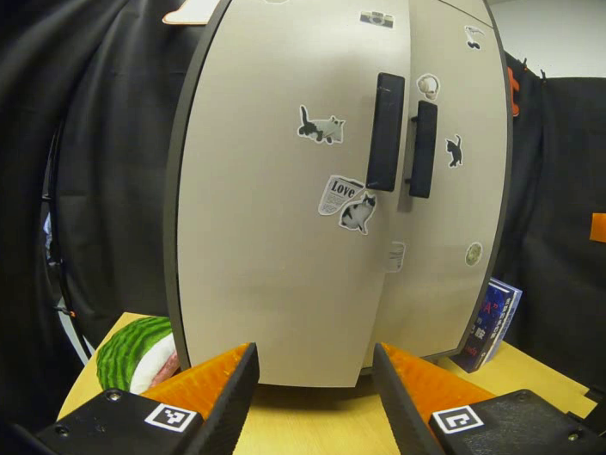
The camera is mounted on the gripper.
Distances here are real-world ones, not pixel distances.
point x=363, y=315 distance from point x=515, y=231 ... 31.6 inches
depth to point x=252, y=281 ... 11.5 inches
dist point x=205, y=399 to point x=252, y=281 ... 8.2 inches
